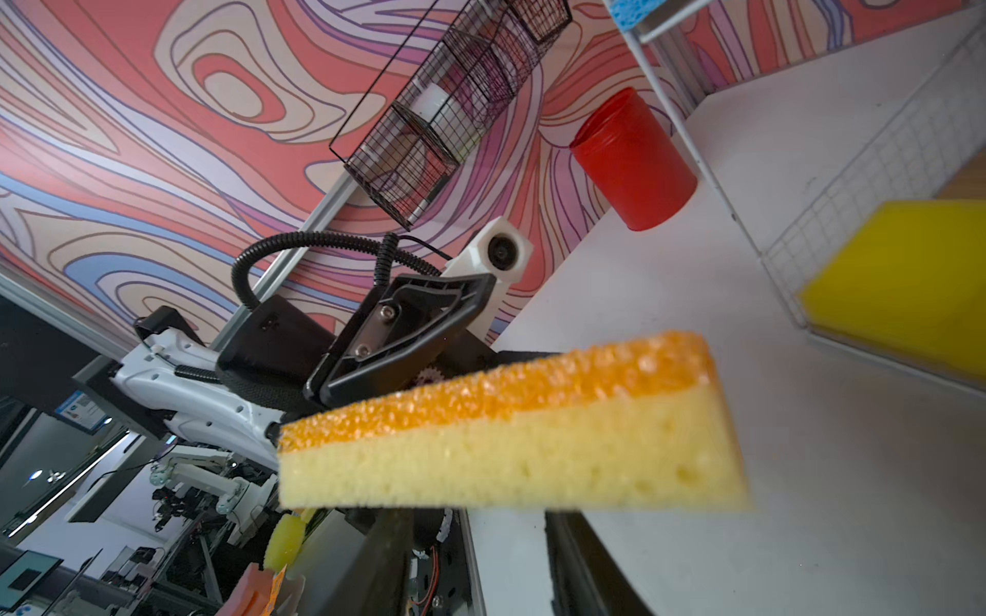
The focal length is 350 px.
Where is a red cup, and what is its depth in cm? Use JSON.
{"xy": [624, 150], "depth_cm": 44.2}
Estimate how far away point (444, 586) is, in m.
0.36
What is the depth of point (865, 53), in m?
0.39
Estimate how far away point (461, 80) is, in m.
0.57
